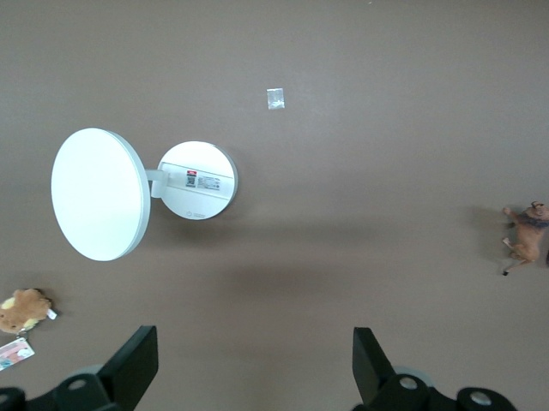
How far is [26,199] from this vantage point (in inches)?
21.18

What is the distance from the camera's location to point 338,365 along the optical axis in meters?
0.575

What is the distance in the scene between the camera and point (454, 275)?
0.545 m

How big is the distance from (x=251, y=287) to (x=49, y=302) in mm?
347

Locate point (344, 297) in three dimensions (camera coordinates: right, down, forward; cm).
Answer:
(11.2, 14.8, 55.5)

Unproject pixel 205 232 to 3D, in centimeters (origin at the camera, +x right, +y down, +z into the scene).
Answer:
(-11.7, 3.8, 54.1)

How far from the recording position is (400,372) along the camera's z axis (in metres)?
0.569

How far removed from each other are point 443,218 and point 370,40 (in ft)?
0.977

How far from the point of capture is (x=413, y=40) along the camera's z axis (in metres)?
0.486

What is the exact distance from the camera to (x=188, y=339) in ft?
1.879

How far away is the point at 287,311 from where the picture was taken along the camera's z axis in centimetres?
56.1

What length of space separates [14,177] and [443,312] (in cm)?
74.0

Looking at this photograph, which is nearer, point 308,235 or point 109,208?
point 109,208

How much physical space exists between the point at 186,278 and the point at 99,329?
0.183 metres

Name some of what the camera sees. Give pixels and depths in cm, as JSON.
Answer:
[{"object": "card tag", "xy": [15, 353], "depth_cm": 57.8}]

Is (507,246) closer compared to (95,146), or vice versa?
(95,146)

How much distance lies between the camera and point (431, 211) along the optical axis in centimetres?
52.8

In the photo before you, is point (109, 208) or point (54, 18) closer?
point (109, 208)
